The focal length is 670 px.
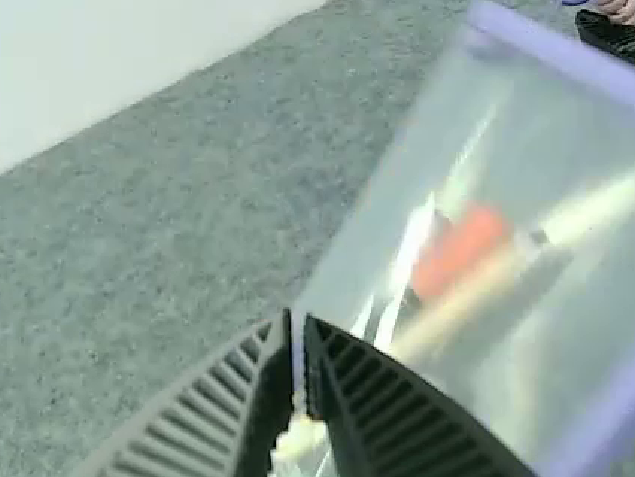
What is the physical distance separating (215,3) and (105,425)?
336 mm

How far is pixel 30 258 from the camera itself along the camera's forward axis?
417 mm

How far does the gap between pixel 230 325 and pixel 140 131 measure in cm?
20.8

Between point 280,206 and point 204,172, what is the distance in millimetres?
69

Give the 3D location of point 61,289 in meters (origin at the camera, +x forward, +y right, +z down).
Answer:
(0.393, -0.146, 0.029)

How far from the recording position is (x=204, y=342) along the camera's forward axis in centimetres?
34.6

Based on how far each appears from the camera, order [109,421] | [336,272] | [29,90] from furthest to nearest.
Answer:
[29,90] > [336,272] > [109,421]

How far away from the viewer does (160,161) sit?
46.5cm

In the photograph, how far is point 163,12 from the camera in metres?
0.502

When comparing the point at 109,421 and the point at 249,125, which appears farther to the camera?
the point at 249,125

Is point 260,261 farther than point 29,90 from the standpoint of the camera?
No

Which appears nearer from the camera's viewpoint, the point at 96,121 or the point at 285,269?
the point at 285,269

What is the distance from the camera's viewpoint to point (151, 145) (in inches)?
18.96

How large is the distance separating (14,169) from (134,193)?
4.27 inches

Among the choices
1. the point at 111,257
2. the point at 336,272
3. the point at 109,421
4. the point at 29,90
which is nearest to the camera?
the point at 109,421

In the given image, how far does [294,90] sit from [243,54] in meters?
0.077

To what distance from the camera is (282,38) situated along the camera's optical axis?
56.0cm

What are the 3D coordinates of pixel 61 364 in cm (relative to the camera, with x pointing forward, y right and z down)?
(35.3, -13.0, 6.4)

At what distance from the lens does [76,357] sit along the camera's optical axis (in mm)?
355

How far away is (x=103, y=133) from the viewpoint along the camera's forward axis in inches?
19.82

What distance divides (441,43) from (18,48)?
0.300m

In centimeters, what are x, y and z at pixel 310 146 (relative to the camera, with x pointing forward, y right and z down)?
(44.7, -0.4, -6.1)

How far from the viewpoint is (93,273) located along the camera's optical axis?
15.66 inches
